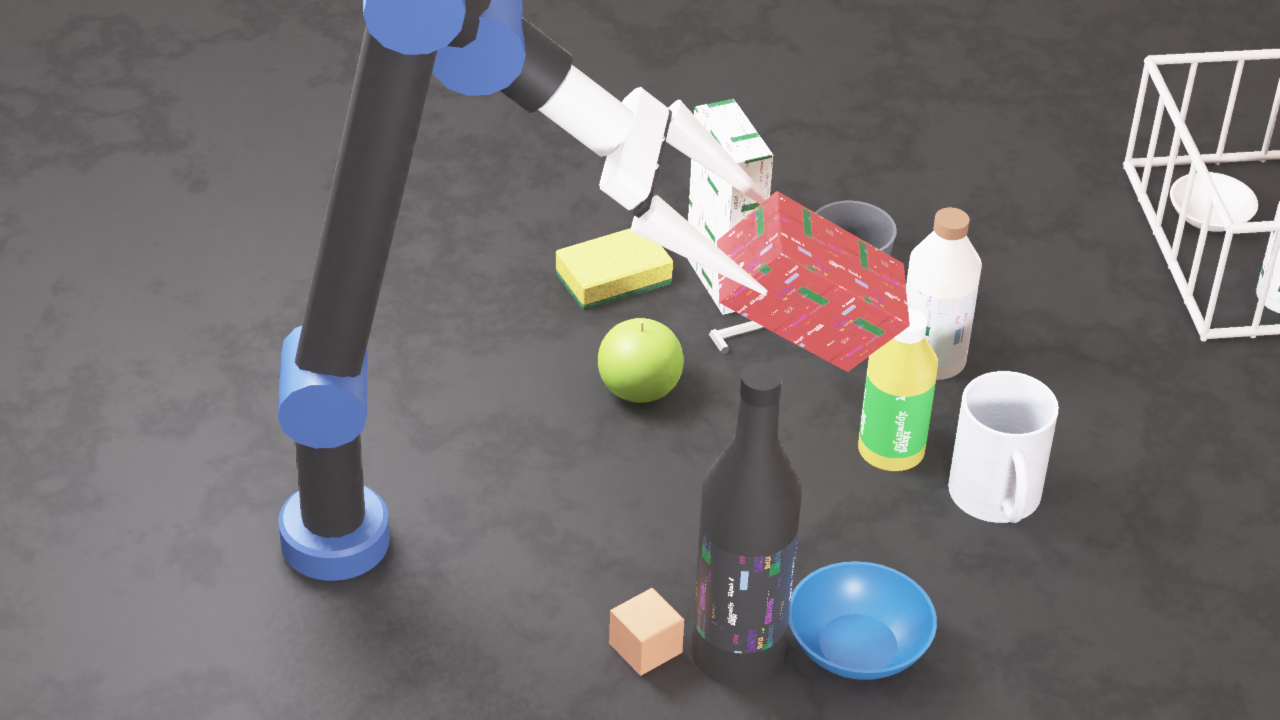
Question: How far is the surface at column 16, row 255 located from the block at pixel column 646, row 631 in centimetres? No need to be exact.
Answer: Approx. 78 centimetres.

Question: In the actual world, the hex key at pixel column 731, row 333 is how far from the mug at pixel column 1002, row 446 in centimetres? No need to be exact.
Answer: Approx. 33 centimetres.

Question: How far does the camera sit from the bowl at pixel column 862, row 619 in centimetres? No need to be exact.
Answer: Approx. 203 centimetres.

